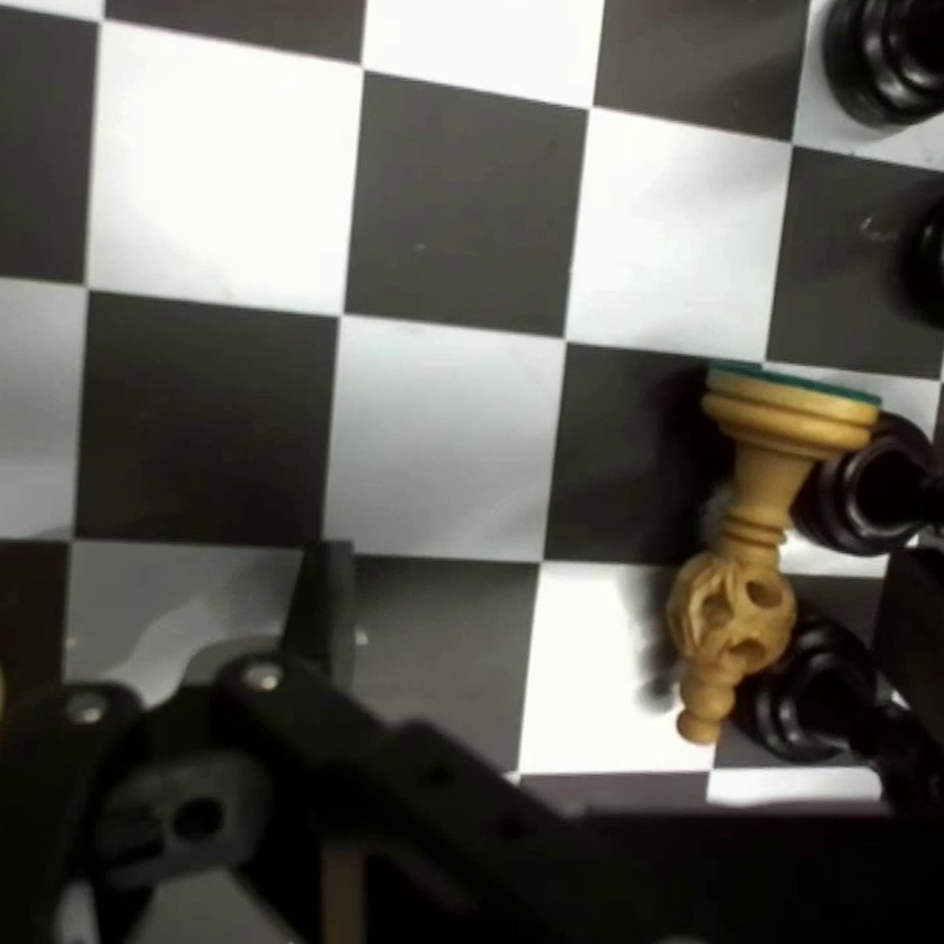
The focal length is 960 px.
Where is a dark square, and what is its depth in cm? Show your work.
Location: (468, 178)
Edges: (451, 322), (477, 92)
Apparent span = √((477 − 451)² + (322 − 92)²) = 231 px
Actual span ≈ 3.8 cm
Depth = focal length × actual span ÷ apparent span = 960 × 3.8 ÷ 231 = 15.8 cm
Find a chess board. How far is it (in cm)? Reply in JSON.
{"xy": [176, 286], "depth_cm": 15.1}
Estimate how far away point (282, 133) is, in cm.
15.2
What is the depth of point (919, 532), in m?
0.181
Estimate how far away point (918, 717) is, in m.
0.148
